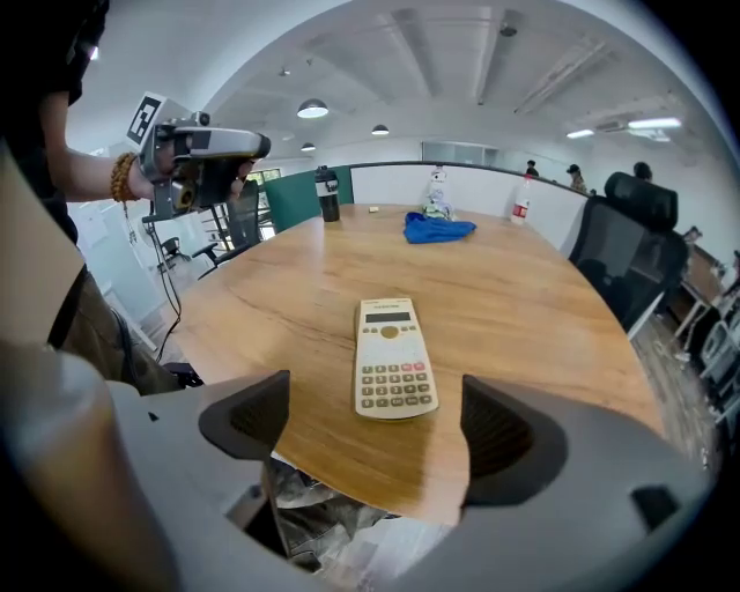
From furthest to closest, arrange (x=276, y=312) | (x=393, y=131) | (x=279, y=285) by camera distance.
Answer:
(x=393, y=131) → (x=279, y=285) → (x=276, y=312)

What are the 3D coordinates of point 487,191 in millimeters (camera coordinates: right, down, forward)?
(545, -480, 680)

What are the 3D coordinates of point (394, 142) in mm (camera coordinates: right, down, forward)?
(659, -4611, 4416)

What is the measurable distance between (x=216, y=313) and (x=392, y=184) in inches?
36.54

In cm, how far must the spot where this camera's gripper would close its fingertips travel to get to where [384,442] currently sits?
7.9

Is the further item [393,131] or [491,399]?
[393,131]

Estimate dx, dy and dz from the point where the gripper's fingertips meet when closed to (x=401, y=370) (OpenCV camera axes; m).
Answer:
(0.034, 0.024, 0.053)

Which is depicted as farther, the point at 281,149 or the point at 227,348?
the point at 281,149

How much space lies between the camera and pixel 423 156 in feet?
14.863

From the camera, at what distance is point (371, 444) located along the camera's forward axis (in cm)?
12.0

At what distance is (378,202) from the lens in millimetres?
924

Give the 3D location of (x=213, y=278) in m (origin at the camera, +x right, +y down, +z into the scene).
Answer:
(-0.428, -0.036, 0.368)

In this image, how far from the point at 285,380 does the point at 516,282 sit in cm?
40.0

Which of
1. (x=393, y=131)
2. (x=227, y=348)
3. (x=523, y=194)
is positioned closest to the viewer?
(x=227, y=348)

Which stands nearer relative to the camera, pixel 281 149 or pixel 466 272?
pixel 466 272

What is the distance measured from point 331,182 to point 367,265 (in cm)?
43.0

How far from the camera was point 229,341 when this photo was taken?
0.210 m

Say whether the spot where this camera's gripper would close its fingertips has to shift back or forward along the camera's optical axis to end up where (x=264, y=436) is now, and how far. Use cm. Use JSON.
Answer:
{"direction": "back", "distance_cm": 3.8}

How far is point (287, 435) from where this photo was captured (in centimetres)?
12.4

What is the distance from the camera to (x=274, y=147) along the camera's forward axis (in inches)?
157.47

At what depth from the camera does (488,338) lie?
199mm

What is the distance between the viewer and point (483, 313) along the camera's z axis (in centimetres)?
23.4

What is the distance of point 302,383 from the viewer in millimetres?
167

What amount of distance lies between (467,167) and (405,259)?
0.694m

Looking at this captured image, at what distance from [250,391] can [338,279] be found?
26.8 cm

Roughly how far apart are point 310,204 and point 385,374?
3.877ft

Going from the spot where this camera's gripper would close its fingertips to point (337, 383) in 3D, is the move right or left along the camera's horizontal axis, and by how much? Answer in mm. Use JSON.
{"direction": "left", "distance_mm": 31}
